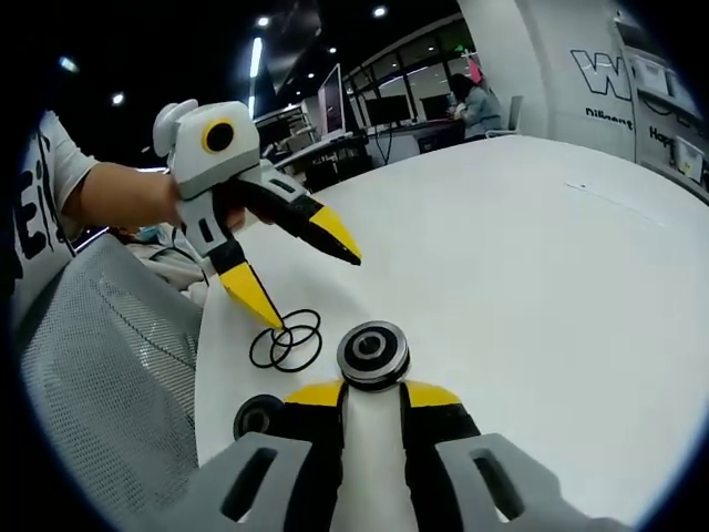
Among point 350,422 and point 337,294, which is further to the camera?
point 337,294

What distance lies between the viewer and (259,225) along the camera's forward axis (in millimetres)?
481

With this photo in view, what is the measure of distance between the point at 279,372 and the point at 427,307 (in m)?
0.12

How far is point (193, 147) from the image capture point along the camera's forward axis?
11.5cm

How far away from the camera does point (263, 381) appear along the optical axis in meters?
0.15

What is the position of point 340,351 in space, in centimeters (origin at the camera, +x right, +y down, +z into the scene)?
(-1.4, 4.7, 13.1)

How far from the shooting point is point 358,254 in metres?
0.17

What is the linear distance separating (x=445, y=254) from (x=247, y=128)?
8.07 inches

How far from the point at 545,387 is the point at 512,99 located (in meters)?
2.38

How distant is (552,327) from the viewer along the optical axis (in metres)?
0.11

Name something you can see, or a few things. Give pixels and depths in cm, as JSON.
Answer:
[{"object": "wheel", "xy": [373, 353], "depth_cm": 12.3}]

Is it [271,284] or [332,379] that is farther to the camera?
[271,284]

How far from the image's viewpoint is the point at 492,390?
0.328 ft

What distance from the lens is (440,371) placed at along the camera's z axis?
121mm

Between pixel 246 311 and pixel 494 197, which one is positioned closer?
pixel 246 311

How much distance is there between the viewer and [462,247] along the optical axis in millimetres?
210

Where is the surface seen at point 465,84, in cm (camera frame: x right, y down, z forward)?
(90.9, -168.0, 145.8)

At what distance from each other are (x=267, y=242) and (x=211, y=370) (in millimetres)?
253
